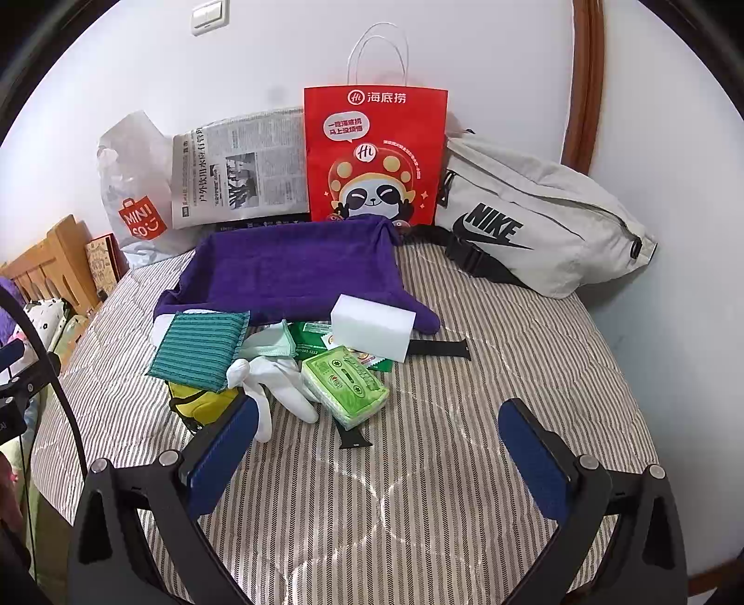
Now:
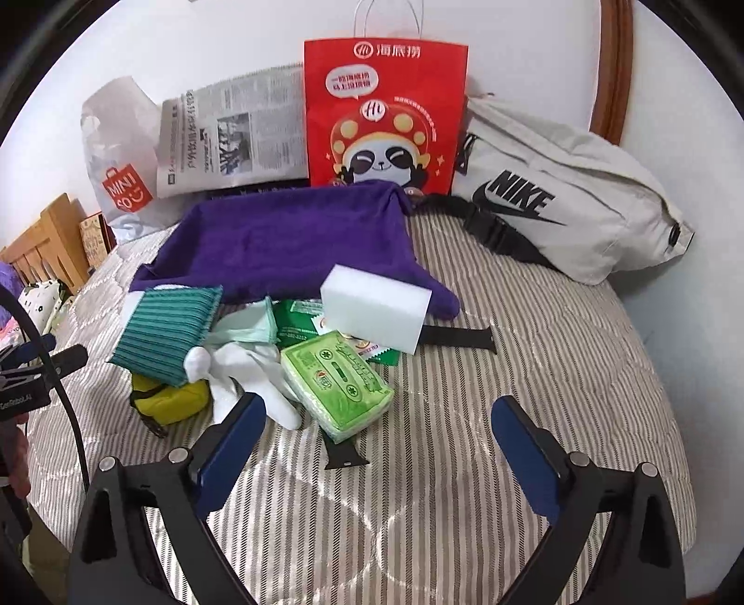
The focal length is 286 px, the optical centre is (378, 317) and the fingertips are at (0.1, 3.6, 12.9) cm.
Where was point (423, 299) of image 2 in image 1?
[409, 319]
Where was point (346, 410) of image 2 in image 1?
[354, 403]
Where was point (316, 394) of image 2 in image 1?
[331, 392]
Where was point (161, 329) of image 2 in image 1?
[196, 346]
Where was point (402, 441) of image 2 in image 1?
[397, 428]
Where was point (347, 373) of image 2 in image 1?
[353, 377]
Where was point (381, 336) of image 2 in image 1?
[376, 350]
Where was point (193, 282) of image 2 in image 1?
[218, 308]
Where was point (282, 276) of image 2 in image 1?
[290, 303]
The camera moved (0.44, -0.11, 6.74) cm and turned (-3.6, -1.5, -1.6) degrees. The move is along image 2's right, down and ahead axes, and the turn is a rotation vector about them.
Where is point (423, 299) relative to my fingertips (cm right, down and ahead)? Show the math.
Match in image 1: (409, 319)
Lens distortion: small
With the camera's turn undone = (409, 319) rotated by (3.6, 1.5, 1.6) degrees = (417, 302)
Disparity in x = 417 - 423 = -6 px, too small to triangulate
Depth by eye ~ 20.9 cm
Right of the camera = (x - centre x) * depth / focal length = (423 - 378) * 20.9 / 286 = 3.3 cm
Down from the camera = (y - centre y) * depth / focal length = (299 - 317) * 20.9 / 286 = -1.3 cm
From the fingertips = (right, down, depth) - fingertips = (3.3, -1.3, 20.9) - (0.1, 3.6, 12.9) = (3.2, -4.9, 8.0) cm
If I closed now, would that point be between the fingertips? no
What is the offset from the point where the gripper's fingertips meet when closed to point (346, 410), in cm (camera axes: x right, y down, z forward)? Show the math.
Match in image 1: (354, 403)
Lens distortion: small
With the camera's turn undone = (354, 403) rotated by (3.6, 1.5, 1.6) degrees = (360, 383)
Disparity in y = 383 - 410 = -27 px
Pixels from centre = 383 - 317 = 66 px
Depth = (focal length * move down - pixels from centre * move ahead) / disparity = (286 * (-0.11) - 66 * 6.74) / (-27) = (-31.46 - 444.84) / (-27) = -476.3 / (-27) = 17.6 cm
Right of the camera ~ -2.1 cm
Down from the camera ~ 6.0 cm
From the fingertips = (right, down, depth) - fingertips = (-2.1, 6.0, 17.6) - (0.1, 3.6, 12.9) = (-2.2, 2.4, 4.7) cm
If I closed now, would that point be between the fingertips? no
